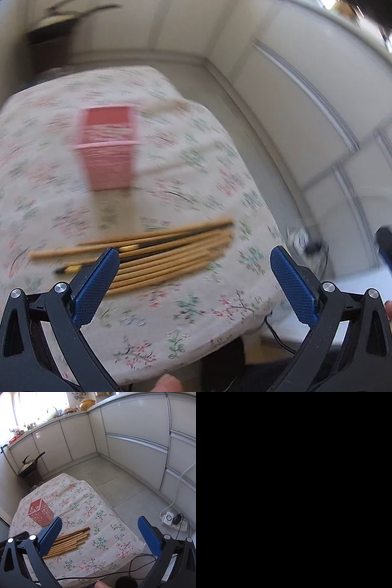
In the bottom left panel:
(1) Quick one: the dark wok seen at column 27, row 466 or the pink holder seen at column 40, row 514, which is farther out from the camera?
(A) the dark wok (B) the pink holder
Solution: A
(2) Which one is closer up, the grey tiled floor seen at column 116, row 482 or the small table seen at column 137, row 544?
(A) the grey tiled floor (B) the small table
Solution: B
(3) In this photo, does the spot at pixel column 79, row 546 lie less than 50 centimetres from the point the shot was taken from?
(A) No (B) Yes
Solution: B
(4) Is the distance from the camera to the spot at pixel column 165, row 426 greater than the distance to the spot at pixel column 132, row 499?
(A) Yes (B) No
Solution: B
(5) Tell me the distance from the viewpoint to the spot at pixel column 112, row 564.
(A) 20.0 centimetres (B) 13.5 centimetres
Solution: A
